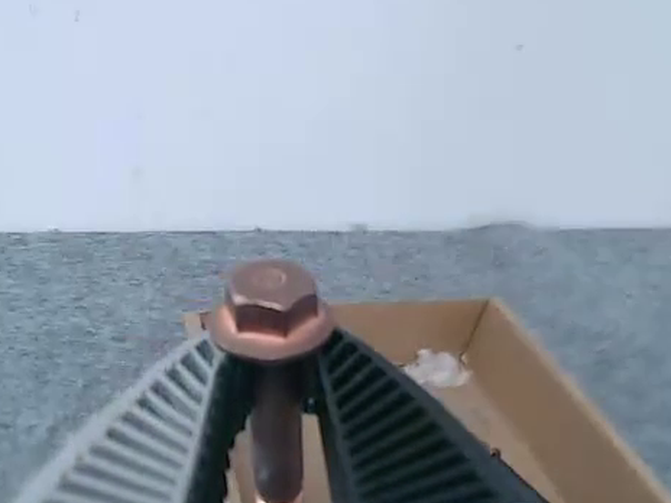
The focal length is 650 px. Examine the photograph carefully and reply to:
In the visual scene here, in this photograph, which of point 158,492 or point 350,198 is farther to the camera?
point 350,198

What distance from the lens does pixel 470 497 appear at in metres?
0.08

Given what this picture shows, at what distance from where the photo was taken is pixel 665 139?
0.43 m

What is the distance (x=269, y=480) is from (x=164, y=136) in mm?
253

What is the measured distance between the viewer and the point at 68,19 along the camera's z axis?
12.07 inches

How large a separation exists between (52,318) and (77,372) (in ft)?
0.12

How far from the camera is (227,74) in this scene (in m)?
0.34

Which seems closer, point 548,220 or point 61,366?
point 61,366

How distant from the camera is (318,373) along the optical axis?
10.7cm

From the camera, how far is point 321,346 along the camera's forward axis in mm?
110

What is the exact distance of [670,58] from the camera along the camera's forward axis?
0.40 metres

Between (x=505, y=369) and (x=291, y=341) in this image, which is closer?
(x=291, y=341)

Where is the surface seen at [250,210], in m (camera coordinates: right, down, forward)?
(-0.050, -0.024, 0.386)

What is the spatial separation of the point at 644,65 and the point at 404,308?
0.24 meters

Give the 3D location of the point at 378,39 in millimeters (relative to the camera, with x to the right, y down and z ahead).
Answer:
(23, -113, 352)

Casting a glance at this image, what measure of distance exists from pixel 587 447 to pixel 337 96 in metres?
0.22

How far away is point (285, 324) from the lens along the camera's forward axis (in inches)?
4.19
